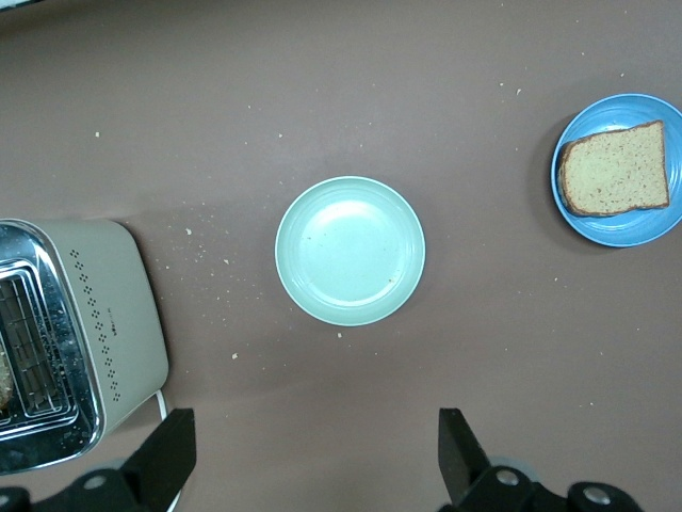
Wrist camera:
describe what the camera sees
A top-down view of a crumb-strewn table with a white and chrome toaster on the left, an empty pale green plate in the middle, a slice of bread on a blue plate at the right, and black gripper parts along the bottom edge.

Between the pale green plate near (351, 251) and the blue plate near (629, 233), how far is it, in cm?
37.7 cm.

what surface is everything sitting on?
A plain grey-brown tabletop with crumbs

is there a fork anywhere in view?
No, there's no fork in view.

